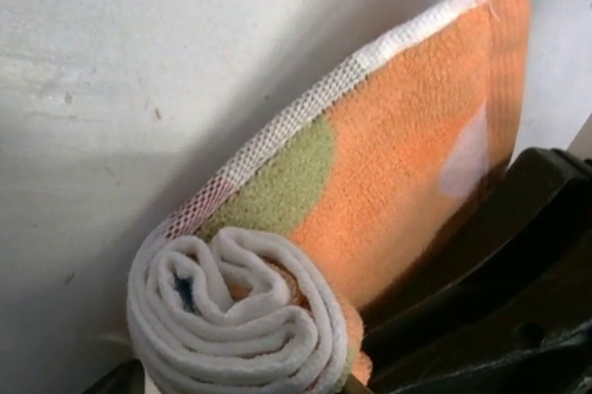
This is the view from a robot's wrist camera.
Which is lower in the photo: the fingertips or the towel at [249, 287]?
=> In the photo, the fingertips appear lower than the towel at [249, 287].
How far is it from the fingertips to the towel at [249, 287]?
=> Straight-line range from the fingertips to the towel at [249, 287]: 37 mm.
